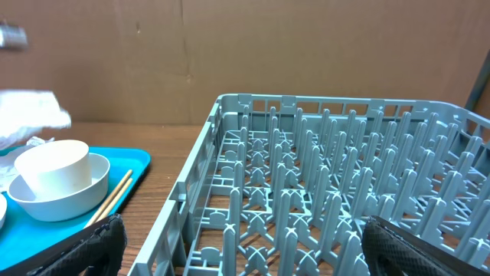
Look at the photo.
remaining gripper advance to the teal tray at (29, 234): 15.8 centimetres
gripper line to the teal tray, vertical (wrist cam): 17.1 centimetres down
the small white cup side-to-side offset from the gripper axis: 23.9 centimetres left
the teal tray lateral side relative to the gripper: Left
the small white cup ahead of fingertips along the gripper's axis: 19.0 centimetres
